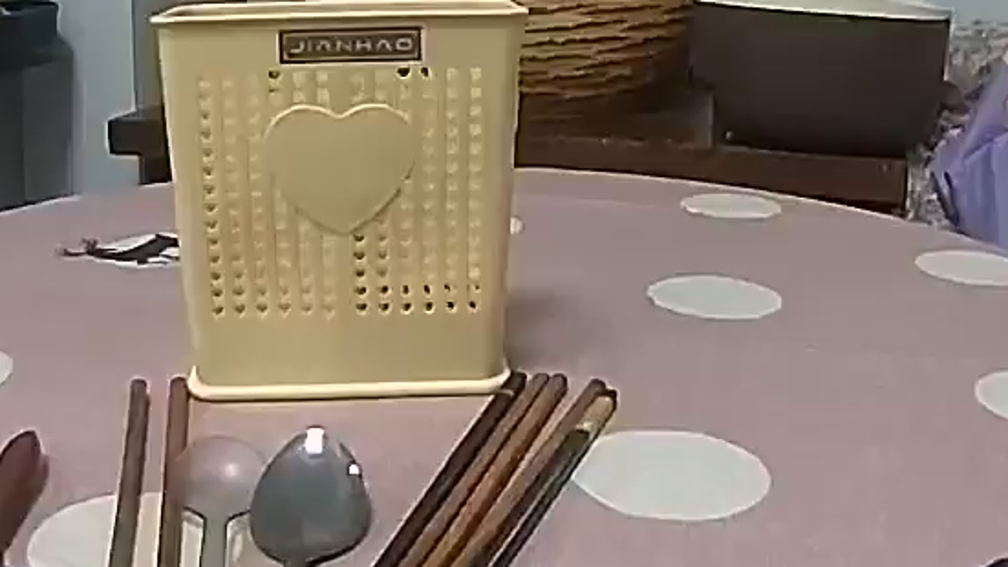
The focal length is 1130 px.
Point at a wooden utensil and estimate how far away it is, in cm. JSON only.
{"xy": [134, 438], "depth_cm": 40.6}
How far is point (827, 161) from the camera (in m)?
0.95
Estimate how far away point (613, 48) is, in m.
1.06
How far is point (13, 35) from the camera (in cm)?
104.5
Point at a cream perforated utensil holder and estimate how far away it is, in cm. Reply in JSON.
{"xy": [337, 132], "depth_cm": 41.8}
